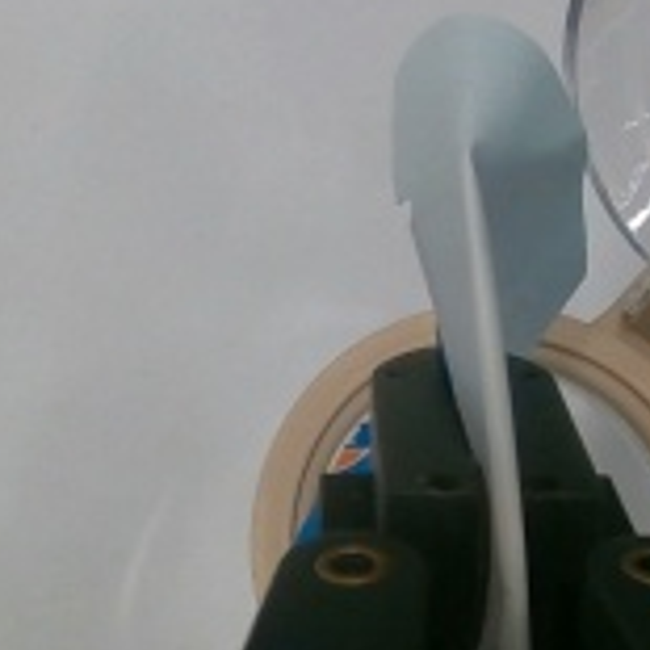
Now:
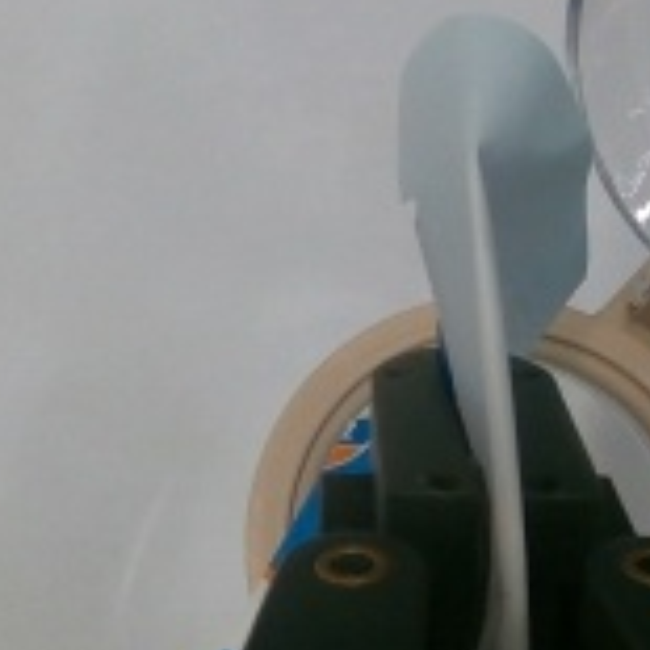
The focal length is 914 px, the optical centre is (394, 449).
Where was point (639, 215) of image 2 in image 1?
[632, 225]
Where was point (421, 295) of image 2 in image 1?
[418, 302]
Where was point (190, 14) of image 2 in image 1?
[196, 34]
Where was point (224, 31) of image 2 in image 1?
[228, 50]
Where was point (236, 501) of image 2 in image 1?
[237, 508]
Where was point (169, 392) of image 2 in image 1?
[172, 401]
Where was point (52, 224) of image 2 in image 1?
[58, 236]
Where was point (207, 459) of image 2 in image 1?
[209, 467]
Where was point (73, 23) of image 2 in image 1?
[81, 41]
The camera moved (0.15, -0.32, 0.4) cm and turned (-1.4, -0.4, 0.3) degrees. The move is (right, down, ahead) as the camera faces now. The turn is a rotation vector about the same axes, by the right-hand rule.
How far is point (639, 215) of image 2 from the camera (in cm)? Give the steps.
Same point in image 1: (632, 225)
Lens distortion: small
Corrected for the turn = (632, 225) rotated by (1.4, 0.4, -0.3) degrees = (639, 199)
Shift in y = 199 - 215 = -16 px
Pixels from centre = 199 - 449 = -250 px
Depth = (focal length × move down - pixels from centre × move ahead) / shift = (914 × (-0.32) - (-250) × 0.4) / (-16) = (-292.48 - (-100)) / (-16) = -192.48 / (-16) = 12.0 cm
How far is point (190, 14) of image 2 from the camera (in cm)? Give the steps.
Same point in image 1: (196, 34)
Lens distortion: small
Corrected for the turn = (196, 34) rotated by (1.4, 0.4, -0.3) degrees = (198, 8)
Shift in x = 198 - 190 = 8 px, too small to triangulate
Estimated depth ≈ 25.5 cm
